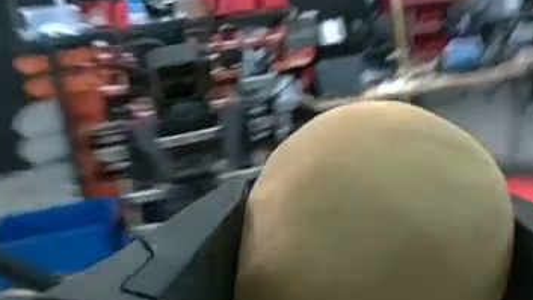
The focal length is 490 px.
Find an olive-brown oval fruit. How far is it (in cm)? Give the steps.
Position in the image: (373, 263)
Edges: (243, 234), (507, 265)
Size in pixels = √((507 − 243)² + (265 − 234)²) = 266 px
Physical size ≈ 4.4 cm
Depth = focal length × physical size ÷ size in pixels = 490 × 4.4 ÷ 266 = 8.1 cm
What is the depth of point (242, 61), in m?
2.233
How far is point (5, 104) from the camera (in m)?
3.988
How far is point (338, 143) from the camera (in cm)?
8.4
